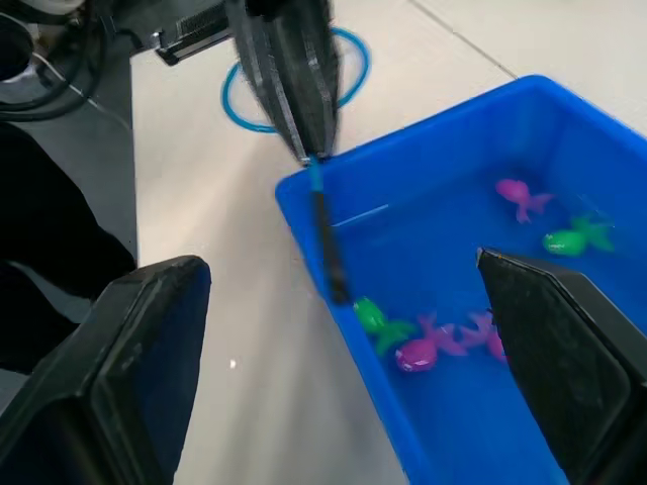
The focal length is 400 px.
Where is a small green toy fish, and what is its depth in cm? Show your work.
Location: (389, 332)
Edges: (370, 300), (398, 343)
Apparent size = √((398 - 370)² + (343 - 300)²) = 51 px
Actual size ≈ 2.9 cm
Distance from the camera = focal length · actual size / apparent size = 400 · 2.9 / 51 = 22.7 cm
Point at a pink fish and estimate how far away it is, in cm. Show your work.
Location: (417, 356)
Edges: (395, 354), (453, 331)
Apparent size = √((453 - 395)² + (354 - 331)²) = 62 px
Actual size ≈ 3.5 cm
Distance from the camera = focal length · actual size / apparent size = 400 · 3.5 / 62 = 22.6 cm
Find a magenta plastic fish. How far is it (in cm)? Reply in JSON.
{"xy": [486, 335], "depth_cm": 21.4}
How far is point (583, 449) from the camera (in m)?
0.063
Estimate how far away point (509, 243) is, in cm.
24.9
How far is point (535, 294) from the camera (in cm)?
7.4
